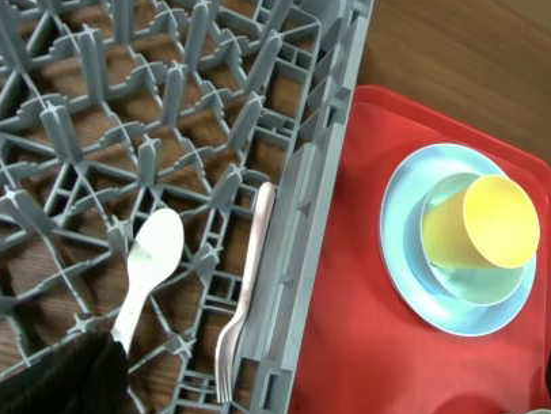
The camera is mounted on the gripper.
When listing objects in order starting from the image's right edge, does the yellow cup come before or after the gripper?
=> Before
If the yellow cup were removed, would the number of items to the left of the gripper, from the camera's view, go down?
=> No
